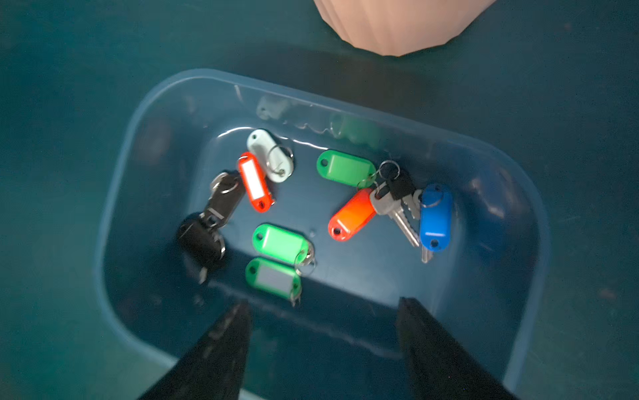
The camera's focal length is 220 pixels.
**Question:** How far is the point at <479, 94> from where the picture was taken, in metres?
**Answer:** 0.175 metres

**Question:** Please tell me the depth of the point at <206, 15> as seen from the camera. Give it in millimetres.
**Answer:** 204 millimetres

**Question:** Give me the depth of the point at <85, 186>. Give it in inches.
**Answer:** 8.4 inches

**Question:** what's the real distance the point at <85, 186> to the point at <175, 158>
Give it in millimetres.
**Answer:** 122 millimetres

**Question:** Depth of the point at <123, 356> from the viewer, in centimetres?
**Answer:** 20.6 centimetres

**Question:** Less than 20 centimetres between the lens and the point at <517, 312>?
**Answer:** yes

